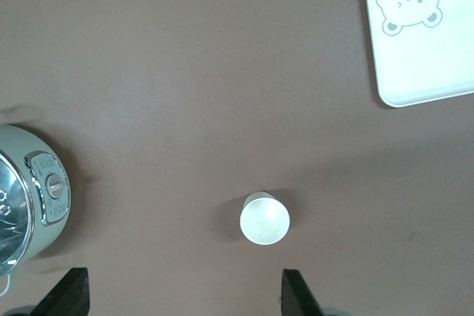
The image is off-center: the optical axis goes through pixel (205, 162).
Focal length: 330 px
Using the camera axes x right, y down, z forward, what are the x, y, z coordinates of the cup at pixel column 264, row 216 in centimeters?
(9.2, 8.4, 51.4)
